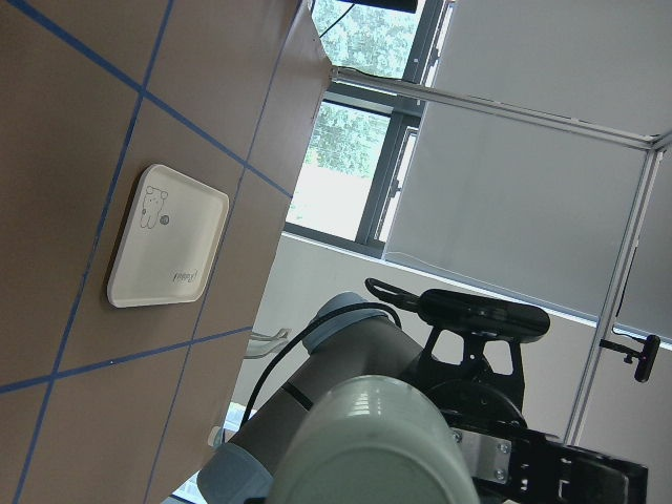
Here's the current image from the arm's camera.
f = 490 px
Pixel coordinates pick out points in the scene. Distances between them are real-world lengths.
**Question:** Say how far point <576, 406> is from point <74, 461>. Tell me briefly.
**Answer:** 1.230 m or so.

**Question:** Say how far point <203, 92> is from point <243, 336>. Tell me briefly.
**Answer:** 0.736 m or so.

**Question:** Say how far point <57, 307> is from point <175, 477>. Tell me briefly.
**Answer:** 0.725 m or so.

